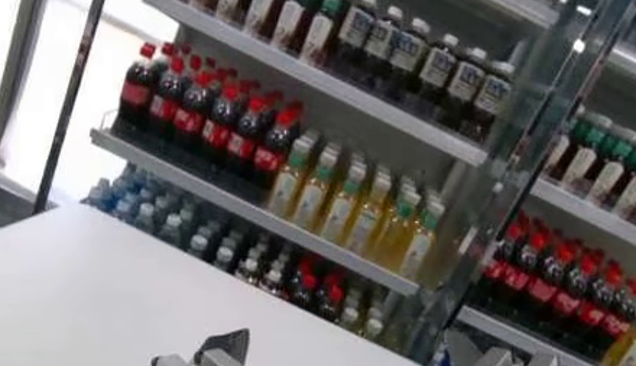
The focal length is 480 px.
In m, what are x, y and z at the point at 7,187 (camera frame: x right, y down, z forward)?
(-1.233, 0.019, 1.897)

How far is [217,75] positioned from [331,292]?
62.8cm

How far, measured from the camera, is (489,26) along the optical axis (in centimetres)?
129.8

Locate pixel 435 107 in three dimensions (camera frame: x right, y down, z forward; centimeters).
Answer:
(28.2, -17.8, 114.9)

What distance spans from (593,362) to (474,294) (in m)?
0.361

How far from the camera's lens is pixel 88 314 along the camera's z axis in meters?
0.476

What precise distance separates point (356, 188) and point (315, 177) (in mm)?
102

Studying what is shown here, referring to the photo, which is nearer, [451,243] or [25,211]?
[451,243]

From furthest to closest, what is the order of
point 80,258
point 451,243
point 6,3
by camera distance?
point 6,3 > point 451,243 > point 80,258

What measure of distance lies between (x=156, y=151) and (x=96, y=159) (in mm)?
833

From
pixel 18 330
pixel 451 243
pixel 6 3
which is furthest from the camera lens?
pixel 6 3

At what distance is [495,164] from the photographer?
41.31 inches

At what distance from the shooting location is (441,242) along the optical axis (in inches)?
45.14

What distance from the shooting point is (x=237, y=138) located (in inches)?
45.39

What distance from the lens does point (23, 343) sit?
40.6cm

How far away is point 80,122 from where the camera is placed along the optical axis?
1.825m

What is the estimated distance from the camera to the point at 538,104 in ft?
3.243

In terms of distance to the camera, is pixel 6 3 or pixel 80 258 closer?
pixel 80 258

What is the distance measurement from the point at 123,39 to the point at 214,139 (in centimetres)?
87.5

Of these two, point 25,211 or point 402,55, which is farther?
point 25,211

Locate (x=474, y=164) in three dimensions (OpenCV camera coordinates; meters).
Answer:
(0.367, -0.043, 1.111)

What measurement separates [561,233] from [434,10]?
28.93 inches

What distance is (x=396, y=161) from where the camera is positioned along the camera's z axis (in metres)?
1.430
